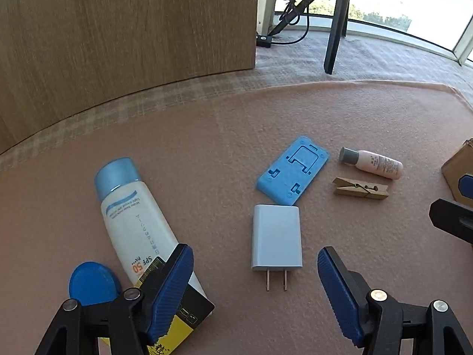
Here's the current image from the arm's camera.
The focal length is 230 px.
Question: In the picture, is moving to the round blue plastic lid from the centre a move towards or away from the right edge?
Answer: away from

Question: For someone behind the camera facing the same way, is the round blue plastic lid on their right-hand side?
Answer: no

